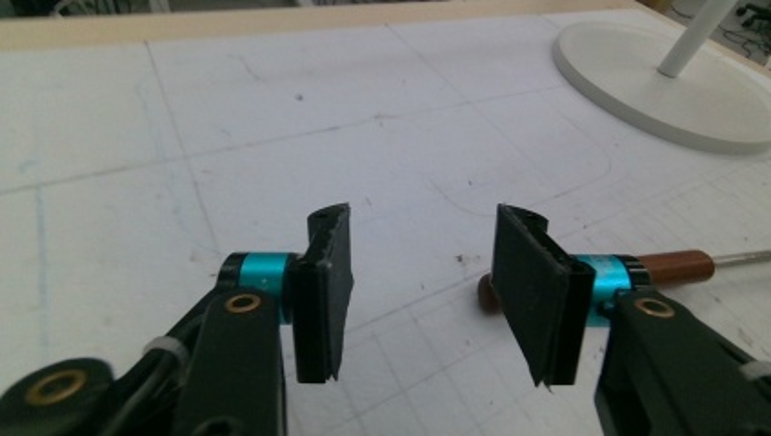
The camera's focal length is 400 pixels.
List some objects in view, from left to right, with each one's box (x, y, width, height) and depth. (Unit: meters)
wooden handle screwdriver: [478, 251, 293, 63], 0.194 m
white round stand: [555, 24, 216, 129], 0.340 m

